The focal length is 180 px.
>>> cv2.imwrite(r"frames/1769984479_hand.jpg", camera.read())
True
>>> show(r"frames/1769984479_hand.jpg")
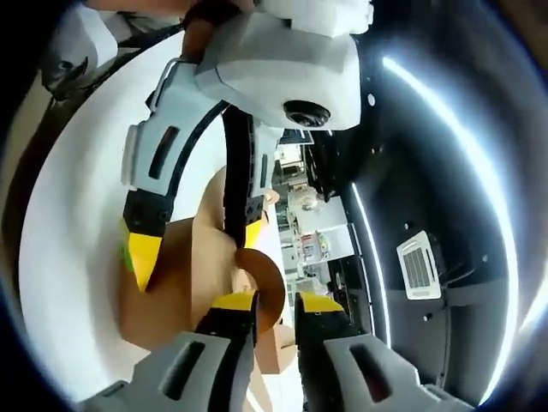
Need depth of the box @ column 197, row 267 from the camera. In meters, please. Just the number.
0.098
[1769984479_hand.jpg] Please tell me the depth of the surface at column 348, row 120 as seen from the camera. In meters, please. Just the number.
0.075
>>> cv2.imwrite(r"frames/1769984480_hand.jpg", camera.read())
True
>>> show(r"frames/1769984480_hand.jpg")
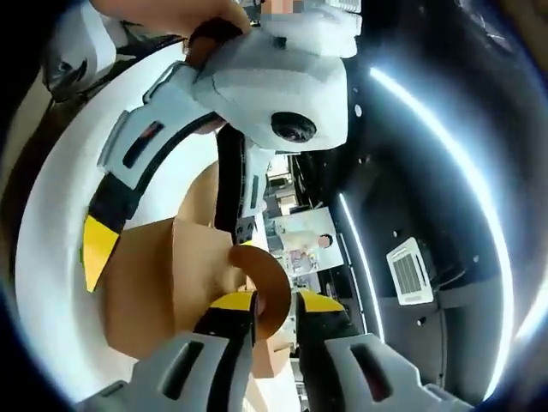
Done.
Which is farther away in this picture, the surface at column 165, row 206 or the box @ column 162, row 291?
surface at column 165, row 206
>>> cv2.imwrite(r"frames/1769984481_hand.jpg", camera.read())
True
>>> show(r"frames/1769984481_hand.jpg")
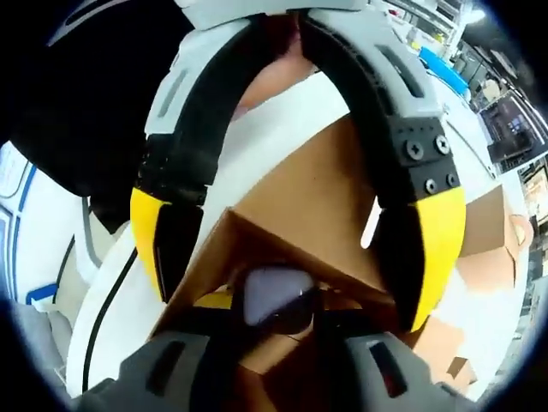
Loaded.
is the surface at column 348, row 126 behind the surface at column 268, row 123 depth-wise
no
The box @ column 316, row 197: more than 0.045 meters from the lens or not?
yes
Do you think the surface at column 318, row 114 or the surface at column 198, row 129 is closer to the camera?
surface at column 198, row 129
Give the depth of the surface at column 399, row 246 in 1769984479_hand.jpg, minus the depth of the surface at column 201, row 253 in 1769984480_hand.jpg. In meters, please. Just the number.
2.227
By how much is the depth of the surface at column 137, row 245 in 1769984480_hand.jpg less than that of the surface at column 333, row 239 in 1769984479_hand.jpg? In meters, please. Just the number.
3.992
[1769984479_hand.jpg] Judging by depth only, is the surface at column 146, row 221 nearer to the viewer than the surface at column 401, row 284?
yes
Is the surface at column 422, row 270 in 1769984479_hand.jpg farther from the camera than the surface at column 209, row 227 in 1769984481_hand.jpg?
yes
